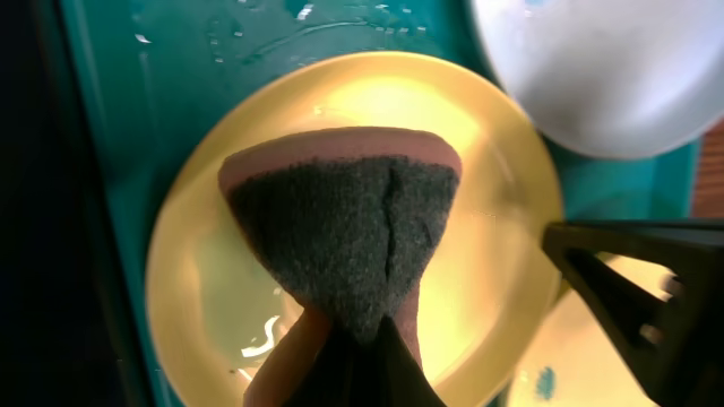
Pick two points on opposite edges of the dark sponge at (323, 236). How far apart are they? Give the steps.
True size ≈ 3.7 cm
Edges: (286, 289), (380, 156)
Size in pixels = √((380 − 286)² + (289 − 156)²) = 163 px
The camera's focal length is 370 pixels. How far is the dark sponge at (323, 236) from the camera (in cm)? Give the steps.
Depth = focal length × true size / size in pixels = 370 × 3.7 / 163 = 8.4 cm
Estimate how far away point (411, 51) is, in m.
0.162
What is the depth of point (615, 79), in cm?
19.1
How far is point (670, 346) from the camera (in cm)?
12.8
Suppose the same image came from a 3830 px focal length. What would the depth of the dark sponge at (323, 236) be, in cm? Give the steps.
Depth = focal length × true size / size in pixels = 3830 × 3.7 / 163 = 86.9 cm
